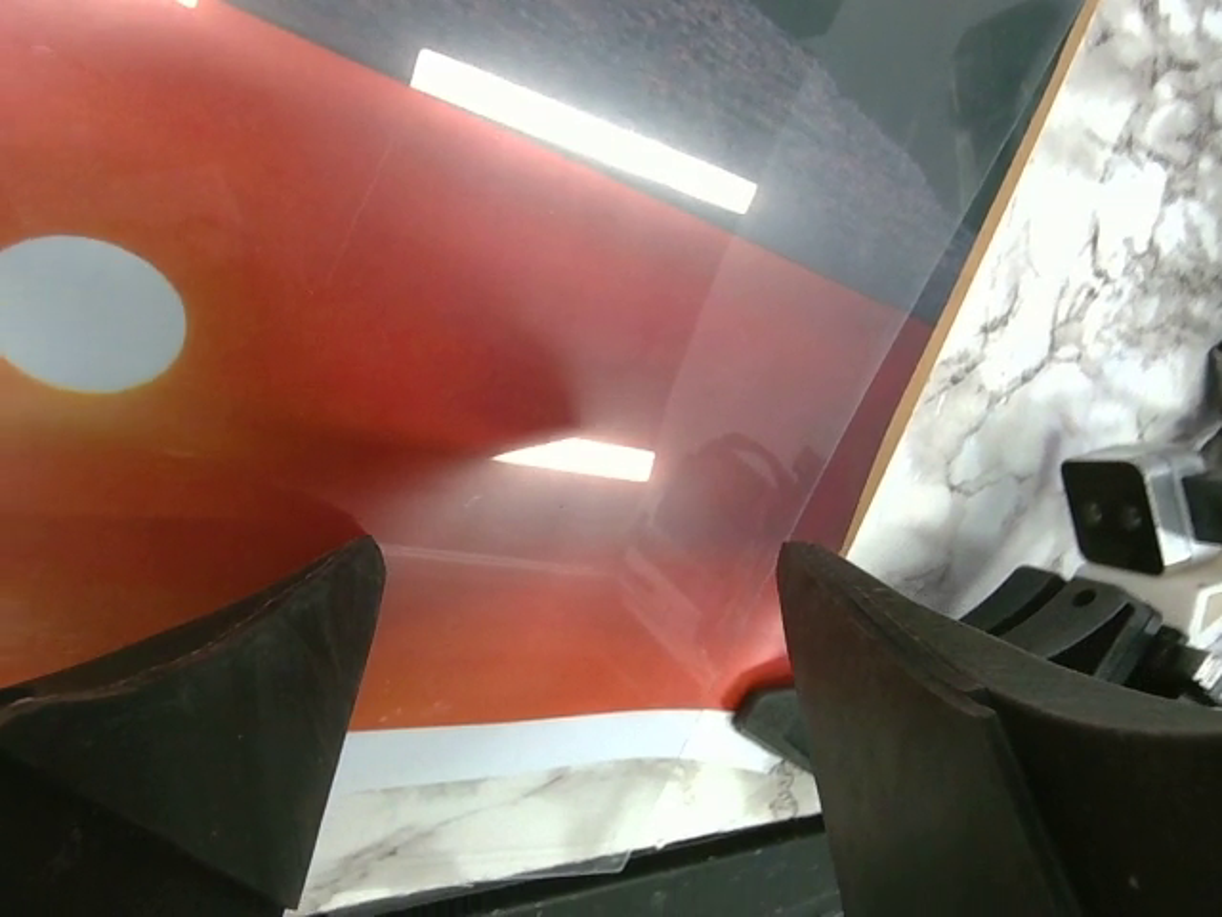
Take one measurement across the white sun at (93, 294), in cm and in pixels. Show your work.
Real size ≈ 2.4 cm
Opposite edges: (93, 239), (93, 392)
Apparent size = 392 − 239 = 153 px
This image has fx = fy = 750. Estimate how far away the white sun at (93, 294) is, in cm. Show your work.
Depth = focal length × real size ÷ apparent size = 750 × 2.4 ÷ 153 = 11.8 cm
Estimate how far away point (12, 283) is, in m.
0.11
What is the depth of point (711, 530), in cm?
20.7
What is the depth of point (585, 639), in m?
0.20
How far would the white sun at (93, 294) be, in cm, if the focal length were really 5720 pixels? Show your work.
Depth = focal length × real size ÷ apparent size = 5720 × 2.4 ÷ 153 = 89.7 cm
